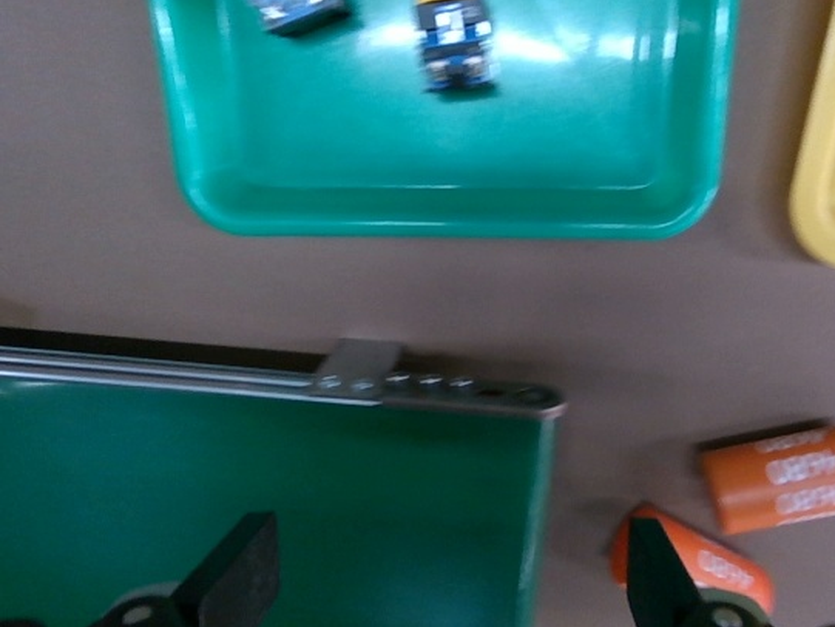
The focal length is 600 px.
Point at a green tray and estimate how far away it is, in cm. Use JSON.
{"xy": [311, 135], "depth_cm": 29.5}
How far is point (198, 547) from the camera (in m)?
0.292
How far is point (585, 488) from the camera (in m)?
0.354
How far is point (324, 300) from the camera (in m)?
0.323
